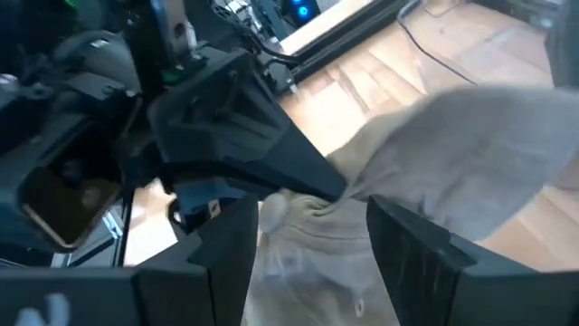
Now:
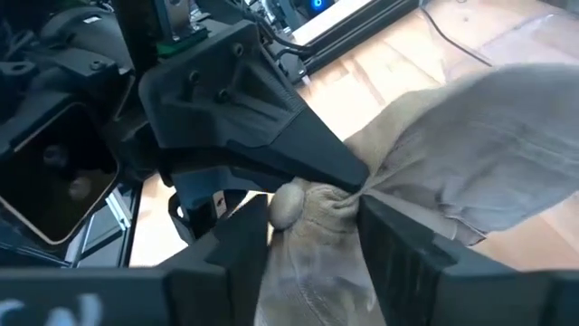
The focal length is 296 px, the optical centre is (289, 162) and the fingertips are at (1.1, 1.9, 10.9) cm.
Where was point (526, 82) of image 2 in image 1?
[480, 103]
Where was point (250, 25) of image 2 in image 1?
[244, 54]
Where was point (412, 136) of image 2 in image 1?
[385, 152]
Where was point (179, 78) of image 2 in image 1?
[183, 103]
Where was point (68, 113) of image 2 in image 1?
[85, 132]
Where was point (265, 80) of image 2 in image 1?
[257, 101]
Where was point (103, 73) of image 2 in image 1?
[114, 96]
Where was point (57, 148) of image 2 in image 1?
[74, 162]
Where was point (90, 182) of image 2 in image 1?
[99, 191]
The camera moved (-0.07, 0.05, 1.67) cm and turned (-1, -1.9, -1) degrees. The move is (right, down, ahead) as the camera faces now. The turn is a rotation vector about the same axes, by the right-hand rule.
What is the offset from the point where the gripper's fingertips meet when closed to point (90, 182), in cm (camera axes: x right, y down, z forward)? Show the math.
Same point in image 1: (99, 191)
Lens distortion: small
Without the rotation = (99, 191) rotated by (1, 1.9, 1) degrees = (112, 182)
Parallax in x = 112 − 90 = 22 px
Pixels from centre = 112 − 289 = -177 px
Depth = (focal length × move right − pixels from centre × move ahead) ÷ parallax = (296 × (-0.07) − (-177) × 1.67) ÷ 22 = (-20.72 − (-295.59)) ÷ 22 = 274.87 ÷ 22 = 12.5 cm
Right of the camera = (x − centre x) × depth ÷ focal length = (90 − 289) × 12.5 ÷ 296 = -8.4 cm
Down from the camera = (y − centre y) × depth ÷ focal length = (182 − 162) × 12.5 ÷ 296 = 0.8 cm
Offset = (right, down, depth) − fingertips = (-8.4, 0.8, 12.5) − (1.1, 1.9, 10.9) = (-9.5, -1.1, 1.6) cm
Between the fingers? no
